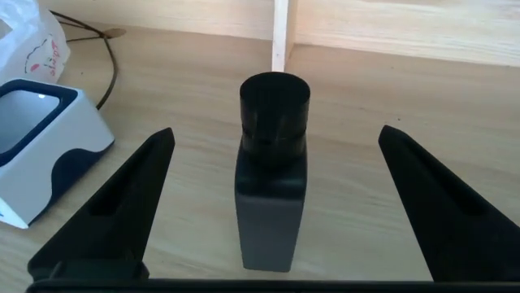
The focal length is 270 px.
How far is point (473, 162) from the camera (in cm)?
26.6
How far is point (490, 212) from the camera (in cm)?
7.5
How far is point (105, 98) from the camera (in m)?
0.336
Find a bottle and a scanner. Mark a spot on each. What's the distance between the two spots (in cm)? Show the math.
Bottle: pixel (273, 203), depth ~ 12.2 cm
Scanner: pixel (33, 155), depth ~ 20.8 cm
Offset in the image plane ~ 18.5 cm
Depth offset = 20.8 - 12.2 = 8.6 cm
Distance = sqrt(offset in the image plane**2 + depth offset**2) = sqrt(18.5**2 + 8.6**2) = 20.4 cm
